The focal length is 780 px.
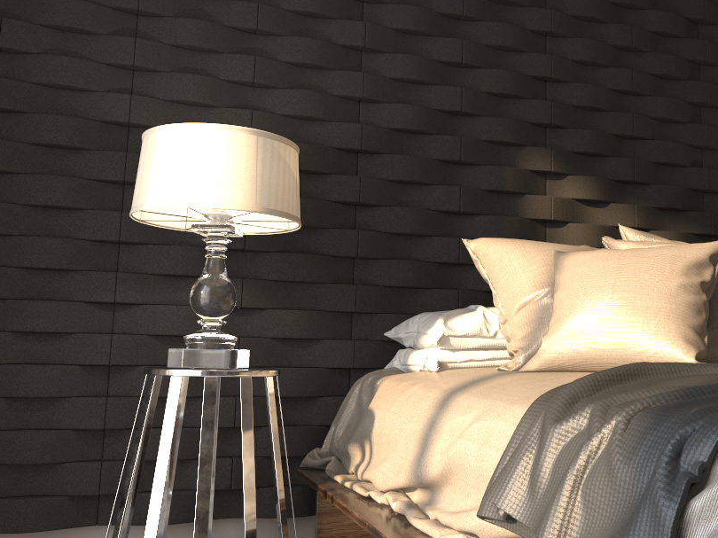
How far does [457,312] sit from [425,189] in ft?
2.02

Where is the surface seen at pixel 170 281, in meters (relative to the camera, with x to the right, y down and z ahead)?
(-0.63, 0.04, 2.70)

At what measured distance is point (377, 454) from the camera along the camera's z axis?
89.3 inches

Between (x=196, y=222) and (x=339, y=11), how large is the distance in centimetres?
104

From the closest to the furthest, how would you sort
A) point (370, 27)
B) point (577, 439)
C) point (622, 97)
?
point (577, 439)
point (370, 27)
point (622, 97)

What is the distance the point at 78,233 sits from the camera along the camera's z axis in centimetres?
263

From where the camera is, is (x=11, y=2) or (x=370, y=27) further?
(x=370, y=27)

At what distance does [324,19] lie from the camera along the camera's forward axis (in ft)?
9.59

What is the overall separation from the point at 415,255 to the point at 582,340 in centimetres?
106

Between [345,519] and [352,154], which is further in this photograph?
[352,154]

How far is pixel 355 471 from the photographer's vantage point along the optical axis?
238cm

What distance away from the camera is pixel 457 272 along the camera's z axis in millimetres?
2986

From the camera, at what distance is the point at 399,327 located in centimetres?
277

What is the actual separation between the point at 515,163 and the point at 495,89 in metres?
0.31

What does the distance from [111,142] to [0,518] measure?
121 cm

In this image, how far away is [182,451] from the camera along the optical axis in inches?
103

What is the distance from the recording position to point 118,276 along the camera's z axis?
262cm

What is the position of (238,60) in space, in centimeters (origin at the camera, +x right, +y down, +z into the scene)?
(-42, -74, 280)

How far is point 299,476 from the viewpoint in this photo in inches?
105

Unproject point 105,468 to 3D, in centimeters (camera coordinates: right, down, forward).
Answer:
(-79, 62, 256)

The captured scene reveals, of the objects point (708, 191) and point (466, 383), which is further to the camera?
point (708, 191)

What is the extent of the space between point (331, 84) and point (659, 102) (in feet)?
4.79

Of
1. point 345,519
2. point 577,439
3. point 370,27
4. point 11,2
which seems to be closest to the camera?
point 577,439
